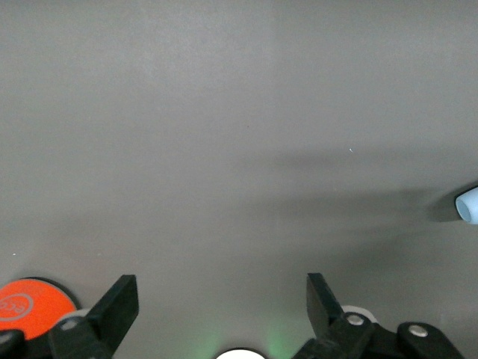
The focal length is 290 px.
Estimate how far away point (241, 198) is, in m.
0.56
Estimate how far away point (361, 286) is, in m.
0.61
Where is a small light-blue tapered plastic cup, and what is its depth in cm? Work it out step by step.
Pixel: (467, 202)
Opposite edges: (466, 192), (466, 221)
Size in pixels = 221 - 192 = 29 px
Physical size ≈ 5.4 cm
Distance from the camera = focal length × physical size / size in pixels = 290 × 5.4 / 29 = 54.0 cm
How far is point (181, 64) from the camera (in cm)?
48.8
